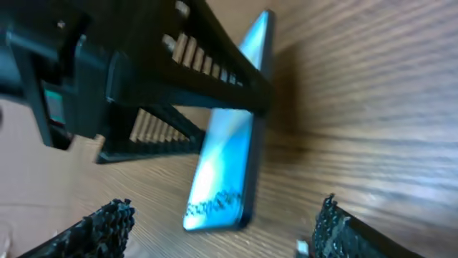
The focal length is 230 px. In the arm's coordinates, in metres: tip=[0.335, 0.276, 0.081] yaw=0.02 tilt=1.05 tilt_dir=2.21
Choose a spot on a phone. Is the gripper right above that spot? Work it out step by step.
Phone: at (220, 208)
Going straight down, the gripper lands at: (248, 213)
Offset right in the image ≈ -0.022 m
Offset up in the image ≈ 0.001 m
Image right, in the arm's axes = (cos(yaw), sin(yaw)) = (cos(0.02), sin(0.02)) = (1.000, 0.020)
Image up, in the arm's axes = (-sin(yaw), cos(yaw)) = (-0.020, 1.000)
Move = offset right · image right + offset up · image up = -0.022 · (1.000, 0.020) + 0.001 · (-0.020, 1.000) = (-0.022, 0.001) m
New position = tip + move = (0.335, 0.276) + (-0.022, 0.001) = (0.313, 0.277) m
Distance to move = √((-0.022)² + 0.001²) = 0.022 m
Lined up (within 0.02 m)? 0.022 ≥ 0.02, so no
